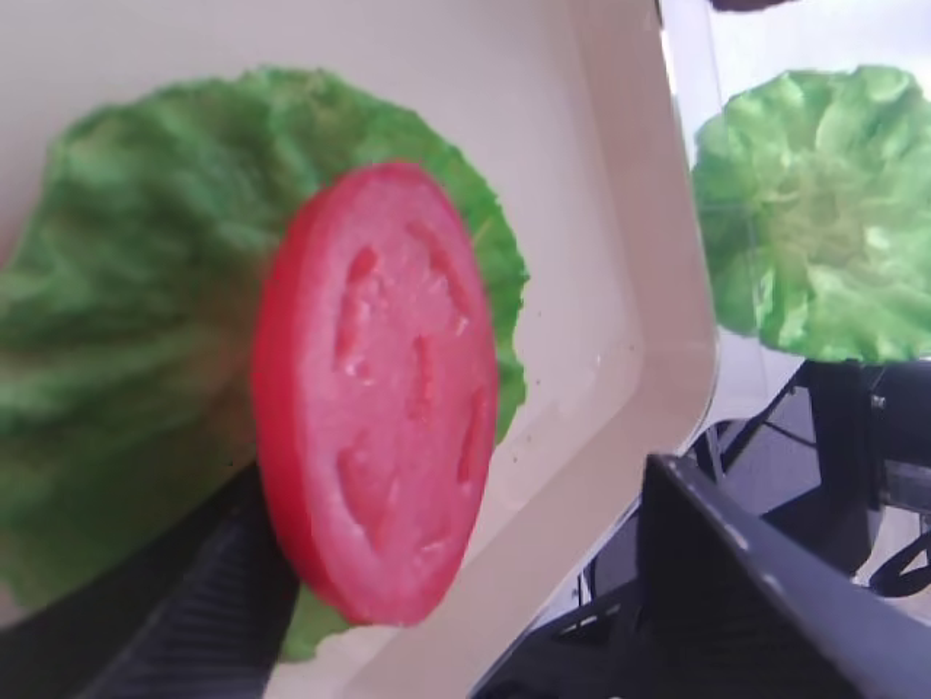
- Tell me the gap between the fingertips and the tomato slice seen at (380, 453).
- approx 2.7 cm
